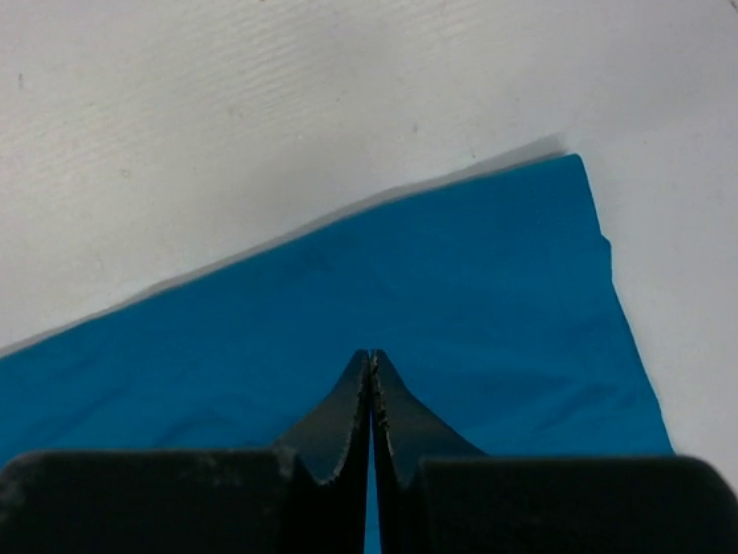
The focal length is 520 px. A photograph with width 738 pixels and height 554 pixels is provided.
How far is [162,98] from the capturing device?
0.192 metres

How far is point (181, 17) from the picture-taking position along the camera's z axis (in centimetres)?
18.2

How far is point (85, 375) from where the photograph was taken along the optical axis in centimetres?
22.9

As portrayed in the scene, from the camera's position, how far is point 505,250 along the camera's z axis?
21.8 centimetres

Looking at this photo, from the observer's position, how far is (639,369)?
24.6 centimetres

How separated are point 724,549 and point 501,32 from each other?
0.633 feet

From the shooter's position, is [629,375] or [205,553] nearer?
[205,553]

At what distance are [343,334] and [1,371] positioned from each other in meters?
0.150

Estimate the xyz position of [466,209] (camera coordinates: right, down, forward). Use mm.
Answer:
(39, -27, 211)

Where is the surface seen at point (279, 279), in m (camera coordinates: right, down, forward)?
(-0.037, 0.001, 0.218)

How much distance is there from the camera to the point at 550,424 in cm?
25.4

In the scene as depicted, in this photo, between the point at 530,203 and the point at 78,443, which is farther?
the point at 78,443

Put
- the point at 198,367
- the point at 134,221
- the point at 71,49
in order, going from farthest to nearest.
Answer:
the point at 198,367
the point at 134,221
the point at 71,49

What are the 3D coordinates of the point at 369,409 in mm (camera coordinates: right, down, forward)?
(0, 27, 106)

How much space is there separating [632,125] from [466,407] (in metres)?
0.141

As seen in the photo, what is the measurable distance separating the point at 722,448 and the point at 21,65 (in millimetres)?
363

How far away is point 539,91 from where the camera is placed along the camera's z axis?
0.649 ft

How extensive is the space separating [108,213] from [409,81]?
12.8cm

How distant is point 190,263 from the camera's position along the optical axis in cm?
21.6

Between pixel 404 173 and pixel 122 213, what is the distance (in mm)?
112

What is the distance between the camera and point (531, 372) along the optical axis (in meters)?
0.242

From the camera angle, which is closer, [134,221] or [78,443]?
[134,221]

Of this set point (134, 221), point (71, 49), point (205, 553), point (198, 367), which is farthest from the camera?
point (198, 367)
